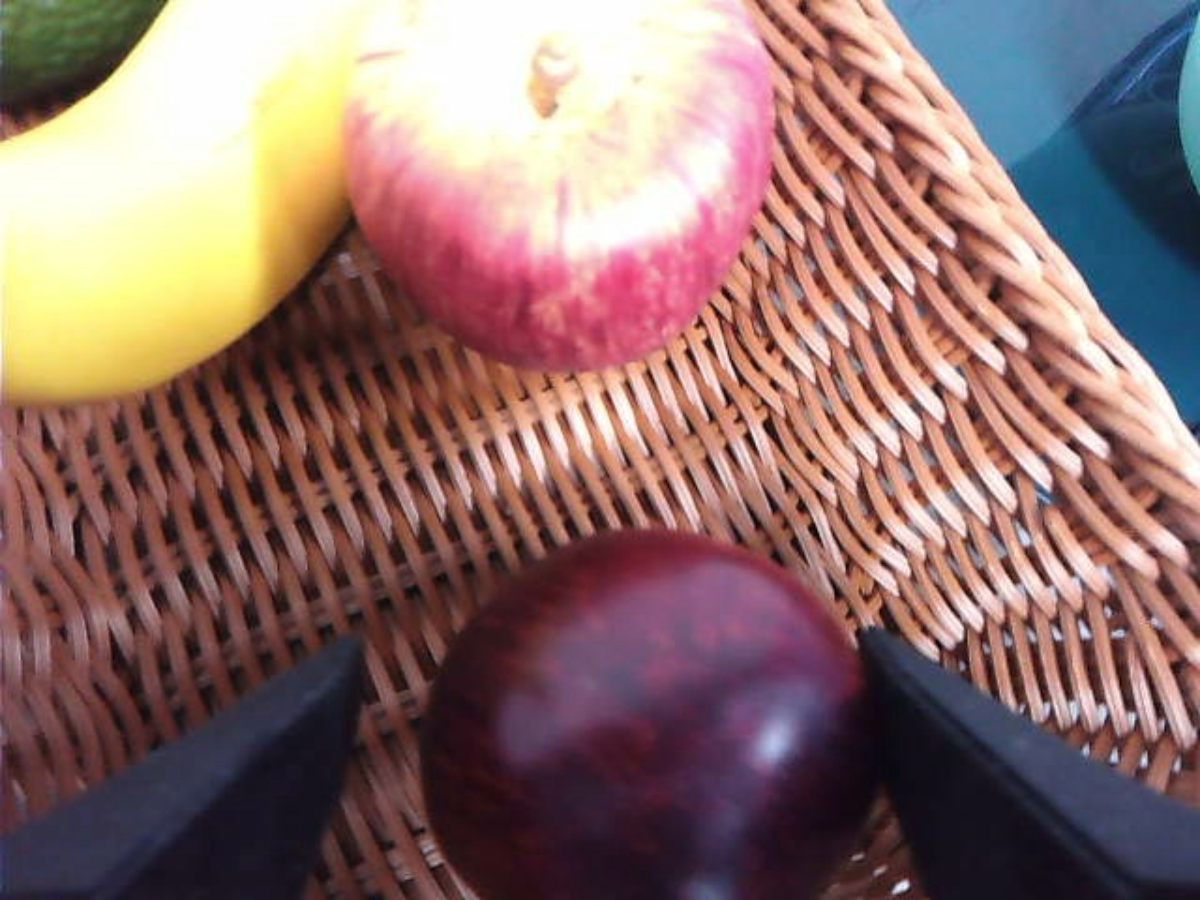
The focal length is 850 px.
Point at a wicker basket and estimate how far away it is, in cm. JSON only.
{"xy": [975, 432], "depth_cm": 14.7}
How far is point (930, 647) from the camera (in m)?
0.164
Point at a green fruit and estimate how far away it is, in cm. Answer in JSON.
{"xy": [57, 29], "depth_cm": 14.7}
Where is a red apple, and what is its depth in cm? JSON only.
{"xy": [565, 169], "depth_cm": 11.6}
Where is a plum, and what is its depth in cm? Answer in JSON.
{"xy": [647, 734], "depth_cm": 10.0}
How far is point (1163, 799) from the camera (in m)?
0.078
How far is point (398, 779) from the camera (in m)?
0.152
